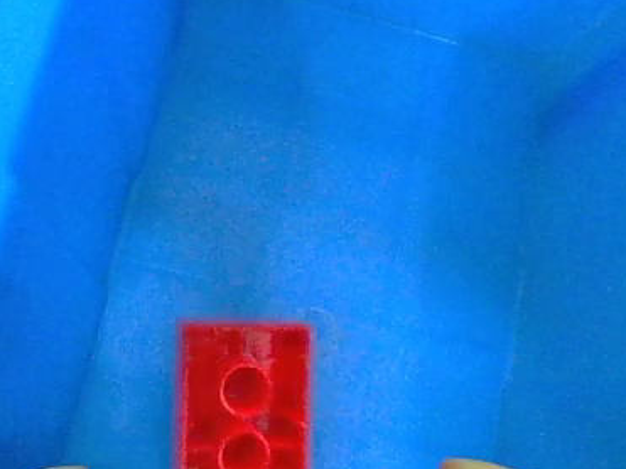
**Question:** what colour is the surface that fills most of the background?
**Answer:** bright blue

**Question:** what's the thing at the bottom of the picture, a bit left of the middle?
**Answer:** it looks like a plastic toy brick with its hollow underside showing.

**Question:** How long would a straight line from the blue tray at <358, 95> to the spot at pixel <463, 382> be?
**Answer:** 10 cm

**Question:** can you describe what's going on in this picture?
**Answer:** a red toy brick with round tubes inside it is at the bottom of the view, partly cut off by the edge of the frame. behind it is a mostly empty blue surface with raised sides, like a tray or bin. small bits of what look like the gripper's fingertips poke in along the bottom edge.

